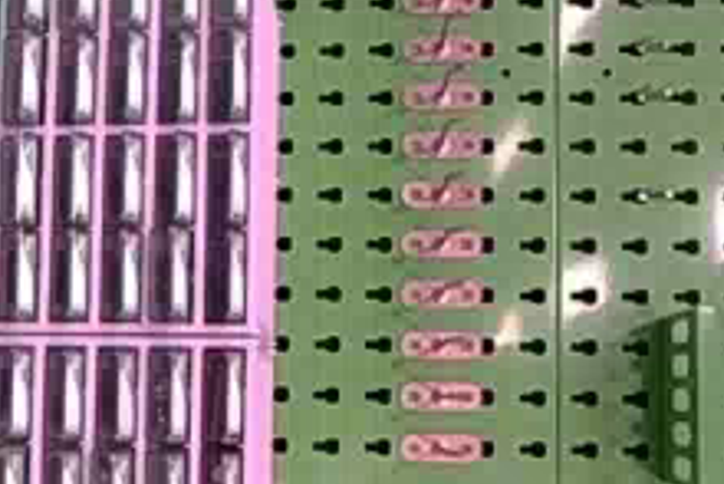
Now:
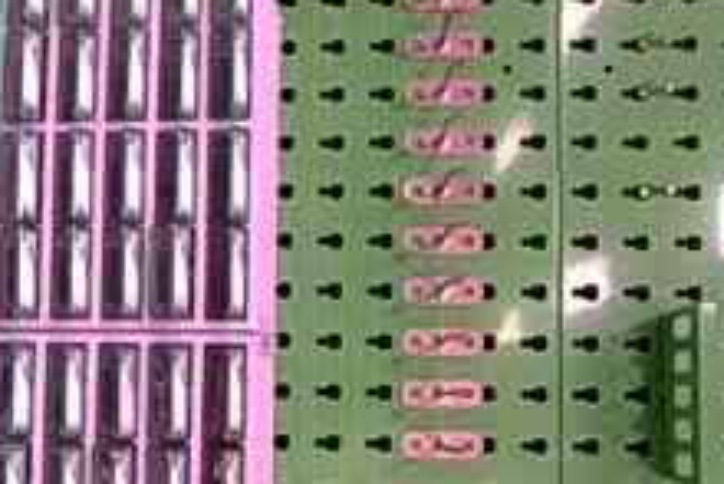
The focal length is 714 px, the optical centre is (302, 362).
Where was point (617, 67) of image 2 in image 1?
[615, 71]
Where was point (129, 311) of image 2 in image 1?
[129, 314]
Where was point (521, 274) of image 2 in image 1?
[520, 278]
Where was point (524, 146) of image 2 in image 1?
[523, 150]
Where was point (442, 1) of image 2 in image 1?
[441, 5]
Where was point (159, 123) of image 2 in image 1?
[159, 127]
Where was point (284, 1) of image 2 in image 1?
[283, 5]
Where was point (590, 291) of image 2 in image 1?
[589, 294]
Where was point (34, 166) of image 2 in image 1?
[33, 169]
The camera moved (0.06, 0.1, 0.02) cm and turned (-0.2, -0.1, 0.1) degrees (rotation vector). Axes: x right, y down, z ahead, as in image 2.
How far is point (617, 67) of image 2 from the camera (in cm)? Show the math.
In image 1: (615, 71)
Lens distortion: small
Without the rotation = (615, 71) rotated by (0.2, 0.1, -0.1) degrees = (616, 67)
Shift in x = 616 - 617 = -1 px, too small to triangulate
Depth ~ 69.6 cm
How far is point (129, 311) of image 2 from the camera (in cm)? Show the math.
In image 1: (129, 314)
Lens distortion: small
Without the rotation = (129, 314) rotated by (0.2, 0.1, -0.1) degrees = (130, 312)
Shift in x = 130 - 129 = 1 px, too small to triangulate
Depth ~ 55.4 cm
